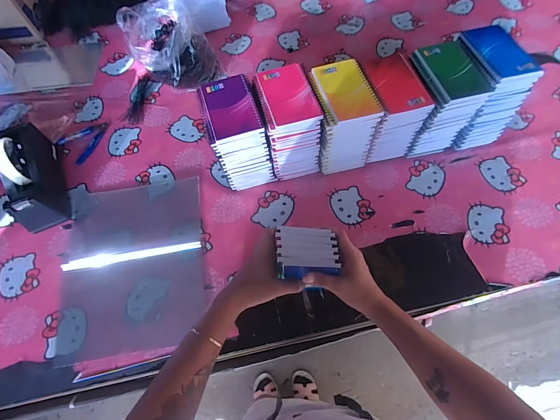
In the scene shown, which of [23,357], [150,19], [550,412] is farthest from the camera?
[550,412]

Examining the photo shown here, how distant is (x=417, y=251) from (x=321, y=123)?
0.291 m

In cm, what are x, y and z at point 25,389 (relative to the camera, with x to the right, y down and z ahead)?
(-40.4, 28.5, 50.0)

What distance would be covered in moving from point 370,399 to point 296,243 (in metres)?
1.116

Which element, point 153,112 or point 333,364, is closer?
point 153,112

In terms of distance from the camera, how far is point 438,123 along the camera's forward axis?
57.9 cm

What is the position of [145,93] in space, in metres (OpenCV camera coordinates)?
(-0.338, -0.294, 0.791)

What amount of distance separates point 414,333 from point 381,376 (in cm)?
102.8

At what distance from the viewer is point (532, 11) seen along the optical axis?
0.882 meters

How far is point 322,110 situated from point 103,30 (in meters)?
0.793

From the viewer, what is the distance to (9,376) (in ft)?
1.678

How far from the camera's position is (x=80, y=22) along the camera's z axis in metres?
0.913

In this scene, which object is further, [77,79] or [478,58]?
[77,79]

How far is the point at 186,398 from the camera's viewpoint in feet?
1.206

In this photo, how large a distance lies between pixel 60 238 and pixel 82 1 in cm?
71.9

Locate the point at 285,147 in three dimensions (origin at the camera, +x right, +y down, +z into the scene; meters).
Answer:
(0.009, -0.111, 0.558)

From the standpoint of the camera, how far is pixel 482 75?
0.539 meters

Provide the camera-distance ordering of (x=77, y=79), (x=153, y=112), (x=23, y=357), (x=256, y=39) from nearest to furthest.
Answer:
(x=23, y=357), (x=153, y=112), (x=256, y=39), (x=77, y=79)

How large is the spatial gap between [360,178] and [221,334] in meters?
0.410

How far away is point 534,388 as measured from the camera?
129.2 cm

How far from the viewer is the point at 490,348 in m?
1.339

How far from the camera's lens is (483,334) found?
1.357 metres
